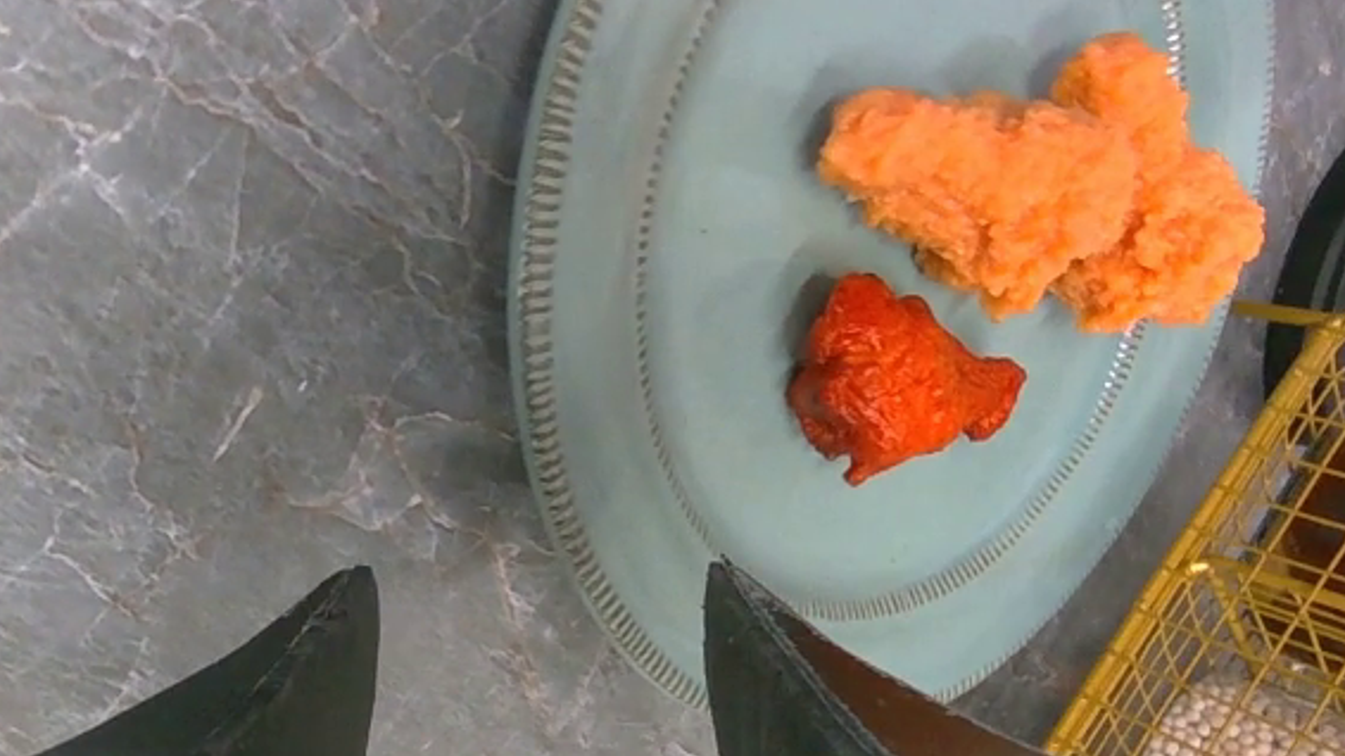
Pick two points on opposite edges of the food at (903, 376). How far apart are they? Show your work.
True size ≈ 3.1 cm
Edge pixels: (848, 457), (940, 324)
Size in pixels = √((940 − 848)² + (457 − 324)²) = 162 px
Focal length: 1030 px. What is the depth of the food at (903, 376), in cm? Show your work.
Depth = focal length × true size / size in pixels = 1030 × 3.1 / 162 = 19.7 cm
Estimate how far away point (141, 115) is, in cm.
14.1
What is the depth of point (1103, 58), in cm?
20.8
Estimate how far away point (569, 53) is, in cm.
15.1
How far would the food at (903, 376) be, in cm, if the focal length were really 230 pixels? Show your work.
Depth = focal length × true size / size in pixels = 230 × 3.1 / 162 = 4.4 cm
